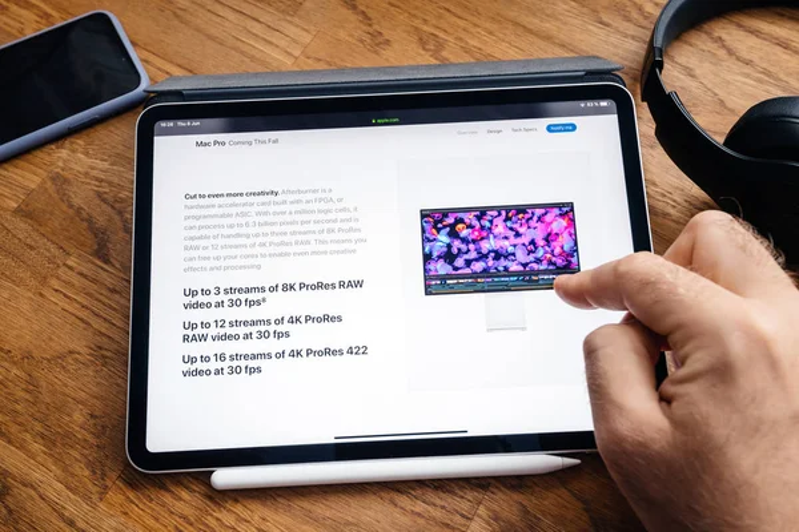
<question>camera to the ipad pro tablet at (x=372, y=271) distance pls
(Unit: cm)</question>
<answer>45.8 cm</answer>
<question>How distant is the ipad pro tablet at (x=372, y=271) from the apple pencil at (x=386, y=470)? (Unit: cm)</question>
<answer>9.2 cm</answer>
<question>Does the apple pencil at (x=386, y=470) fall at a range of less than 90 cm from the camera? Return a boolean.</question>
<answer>true</answer>
